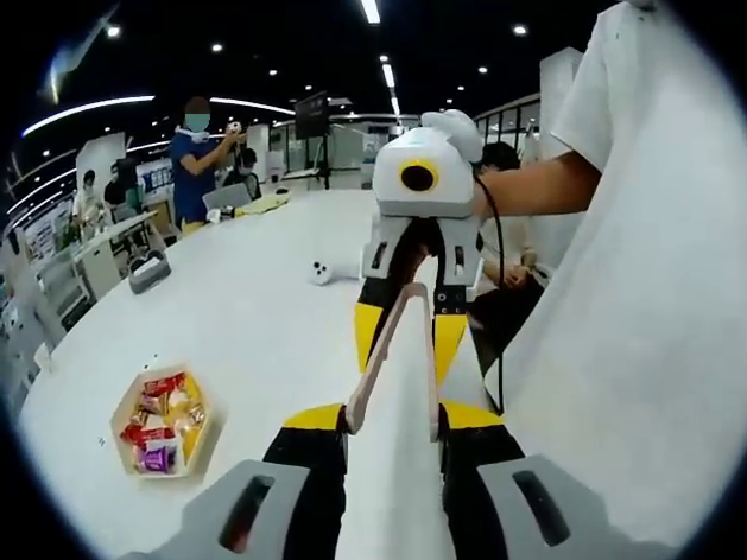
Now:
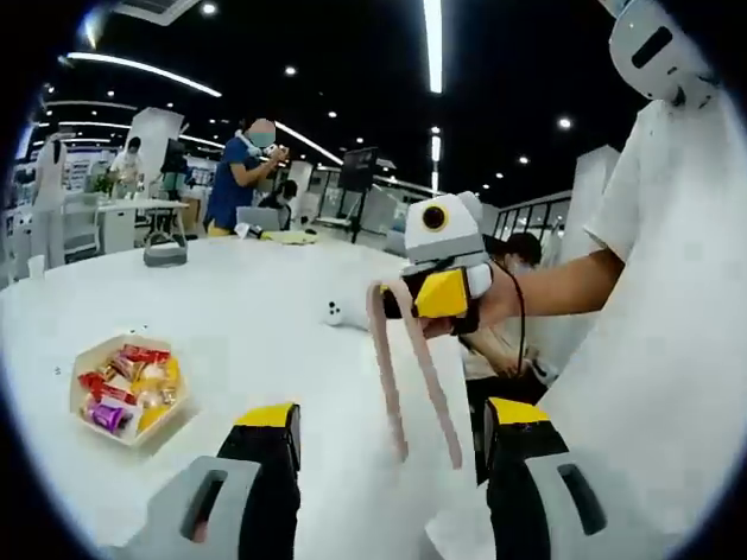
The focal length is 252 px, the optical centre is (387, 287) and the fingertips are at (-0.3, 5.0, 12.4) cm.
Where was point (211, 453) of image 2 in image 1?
[256, 457]
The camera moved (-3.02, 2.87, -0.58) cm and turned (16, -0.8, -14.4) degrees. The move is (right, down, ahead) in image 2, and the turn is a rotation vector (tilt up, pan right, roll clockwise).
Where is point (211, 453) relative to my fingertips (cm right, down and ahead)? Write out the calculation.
In image 1: (256, 457)
Lens distortion: too large to triangulate
Estimated depth ≈ 17.7 cm
Right of the camera ≈ -19.0 cm
Down from the camera ≈ 18.1 cm
Offset = (right, down, depth) − fingertips = (-19.0, 18.1, 17.7) − (-0.3, 5.0, 12.4) = (-18.7, 13.1, 5.3) cm
Between the fingers? no
